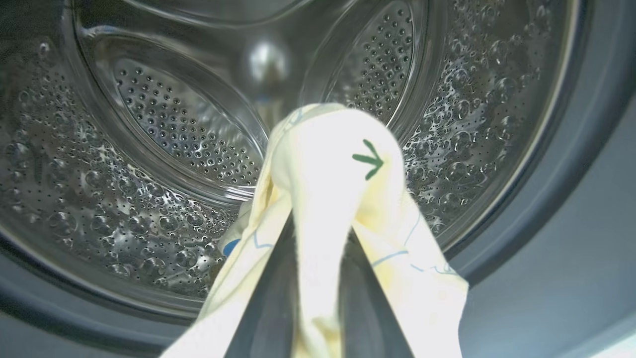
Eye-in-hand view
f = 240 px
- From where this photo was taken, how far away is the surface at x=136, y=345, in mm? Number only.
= 146
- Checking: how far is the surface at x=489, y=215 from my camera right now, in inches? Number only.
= 6.7
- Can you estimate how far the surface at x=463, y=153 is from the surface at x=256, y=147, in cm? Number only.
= 30.6
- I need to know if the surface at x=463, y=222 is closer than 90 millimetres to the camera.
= no
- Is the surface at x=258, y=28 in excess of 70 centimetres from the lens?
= no
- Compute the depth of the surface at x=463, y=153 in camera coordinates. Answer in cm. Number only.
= 31.4
